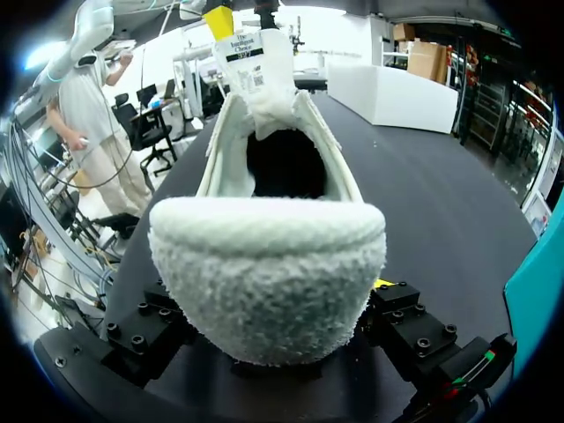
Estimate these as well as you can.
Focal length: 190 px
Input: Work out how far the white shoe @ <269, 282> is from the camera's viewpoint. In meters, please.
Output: 0.037 meters
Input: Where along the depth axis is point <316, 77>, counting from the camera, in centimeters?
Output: 135.0 centimeters
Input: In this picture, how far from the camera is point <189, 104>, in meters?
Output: 1.712 meters
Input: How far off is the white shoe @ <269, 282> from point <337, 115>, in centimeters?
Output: 47.0 centimeters
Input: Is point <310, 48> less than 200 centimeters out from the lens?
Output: no
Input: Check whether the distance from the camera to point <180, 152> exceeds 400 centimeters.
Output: no
